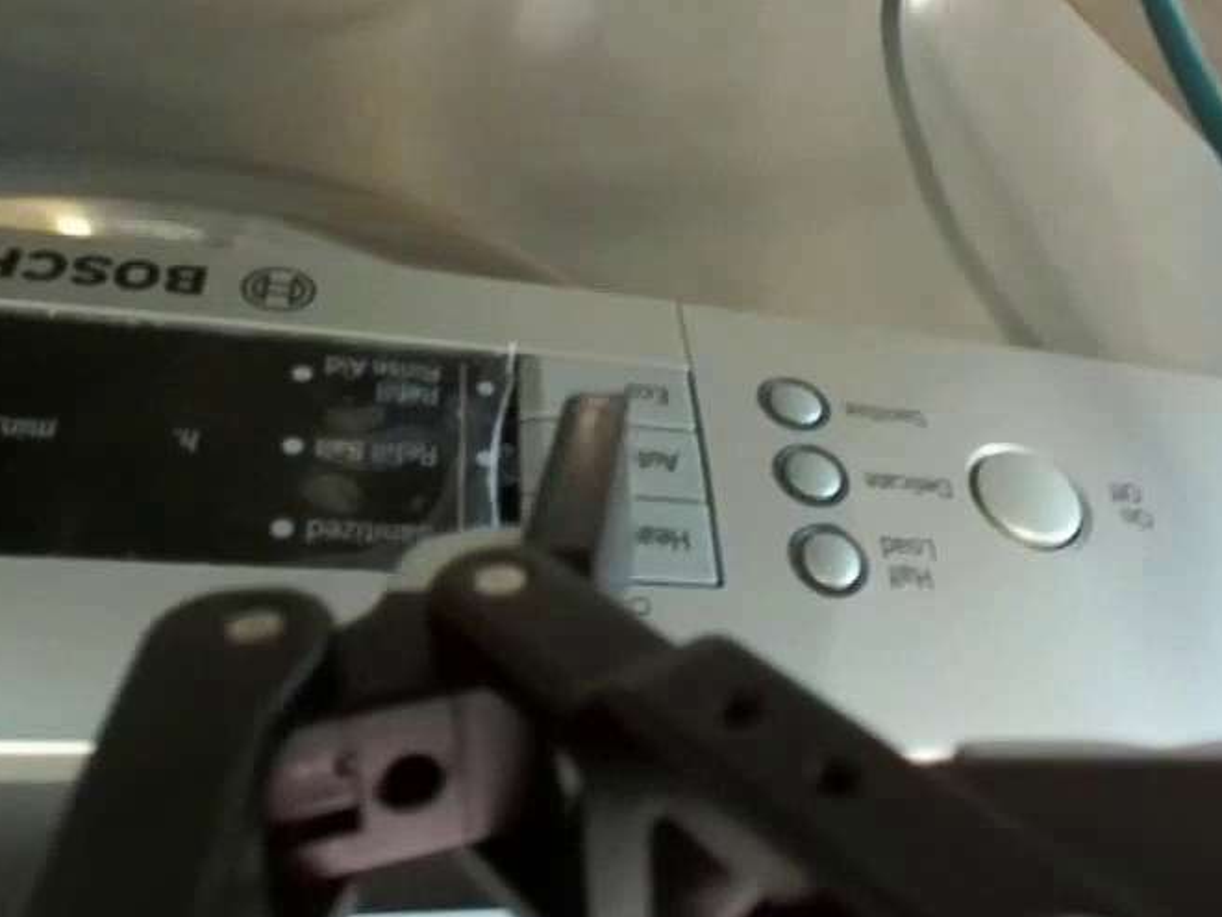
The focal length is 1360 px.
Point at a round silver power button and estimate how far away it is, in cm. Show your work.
Pixel: (1026, 495)
Edge pixels: (980, 451), (1071, 541)
Span in the image = sqrt((1071 - 980)**2 + (541 - 451)**2) = 128 px
True span ~ 2.2 cm
Depth = focal length * true span / span in the image = 1360 * 2.2 / 128 = 23.4 cm
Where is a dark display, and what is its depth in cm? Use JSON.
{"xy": [43, 421], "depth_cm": 19.4}
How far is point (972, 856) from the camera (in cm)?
7.5
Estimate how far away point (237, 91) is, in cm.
32.6
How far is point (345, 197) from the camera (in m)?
0.30
